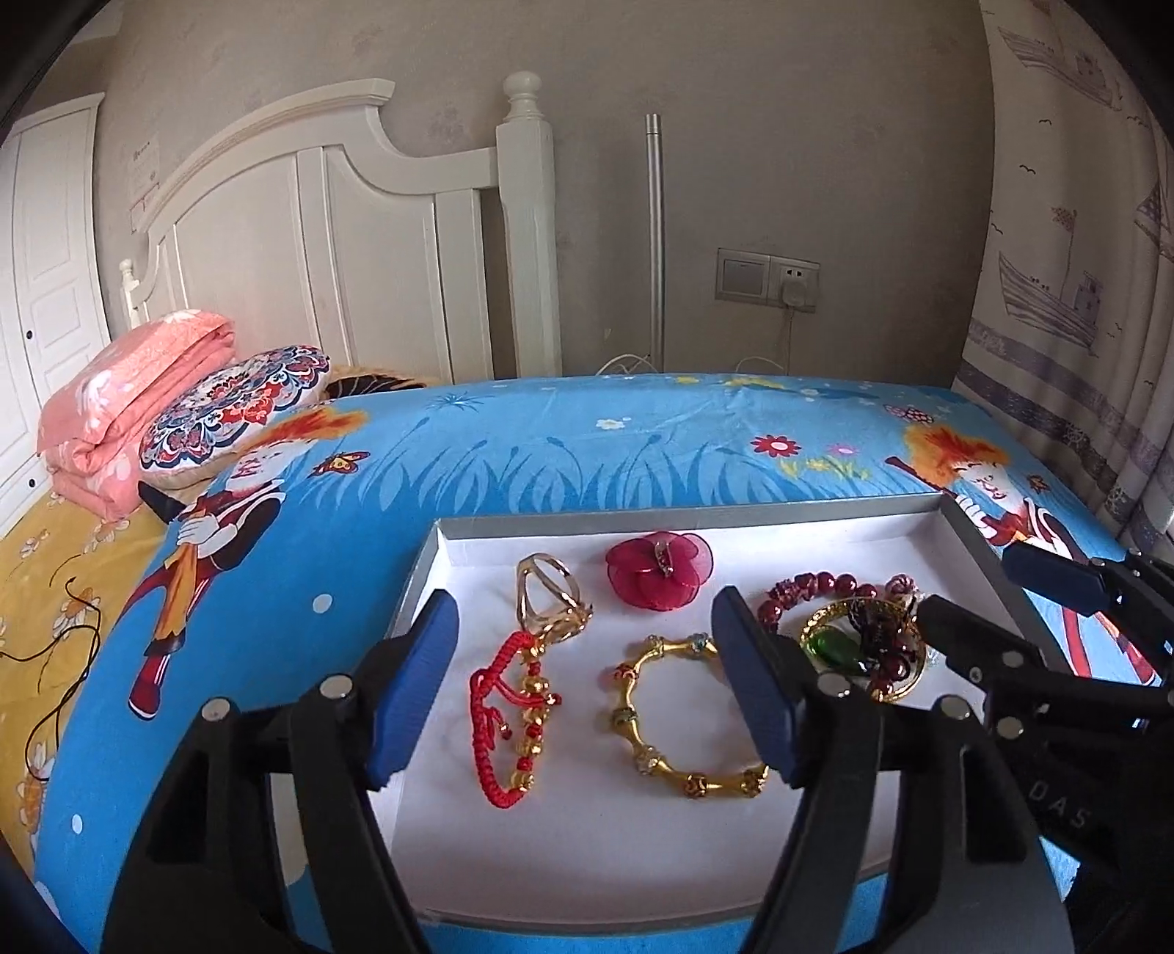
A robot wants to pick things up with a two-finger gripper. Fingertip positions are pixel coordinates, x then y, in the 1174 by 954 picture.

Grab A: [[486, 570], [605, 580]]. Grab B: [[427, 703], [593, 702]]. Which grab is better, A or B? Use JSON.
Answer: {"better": "B", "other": "slips"}

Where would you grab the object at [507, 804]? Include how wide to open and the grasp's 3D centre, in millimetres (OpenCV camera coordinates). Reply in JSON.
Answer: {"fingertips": [[464, 668], [586, 673]], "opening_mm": 47, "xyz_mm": [-23, 70, 158]}

